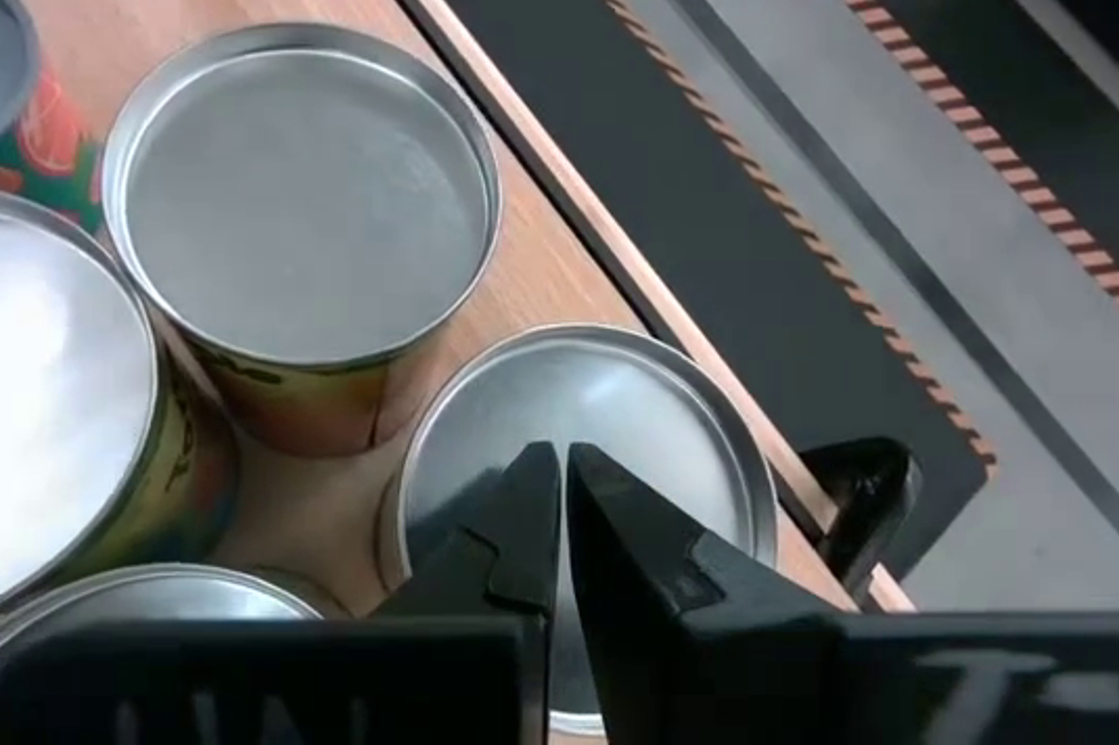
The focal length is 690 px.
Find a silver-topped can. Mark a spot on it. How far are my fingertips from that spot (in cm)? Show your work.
Where the fingertips would meet: pixel (575, 486), depth ≈ 10.9 cm
Silver-topped can: pixel (42, 448), depth ≈ 9.6 cm
Ahead = object depth - fingertip depth = 9.6 - 10.9 = -1.3 cm
Right of the fingertips ≈ -7.6 cm
Down from the fingertips ≈ -0.7 cm
Straight-line distance = √(ahead² + right² + down²) = √((-1.3)² + (-7.6)² + (-0.7)²) = 7.7 cm
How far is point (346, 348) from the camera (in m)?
0.109
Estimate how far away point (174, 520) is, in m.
0.137
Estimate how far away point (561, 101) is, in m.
1.338
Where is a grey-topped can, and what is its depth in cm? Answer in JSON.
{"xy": [160, 591], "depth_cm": 9.5}
